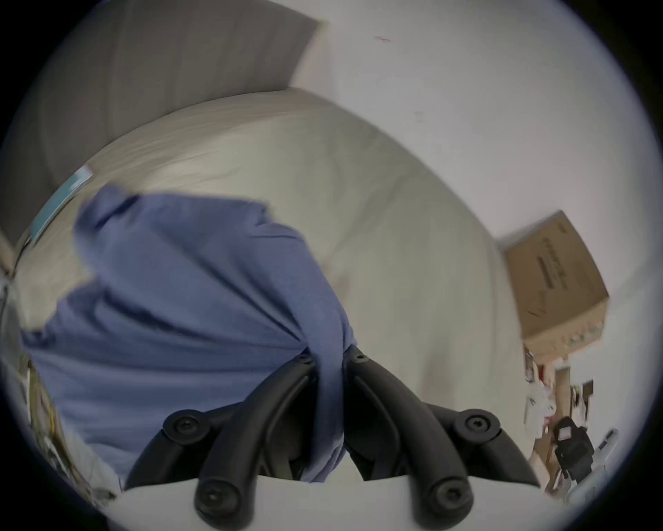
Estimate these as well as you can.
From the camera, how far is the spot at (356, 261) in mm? 291 mm.
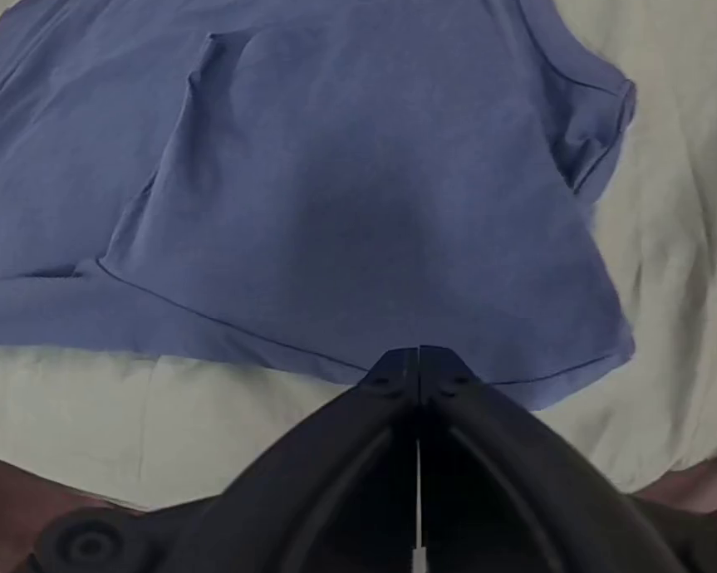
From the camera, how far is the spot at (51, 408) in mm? 227 mm.
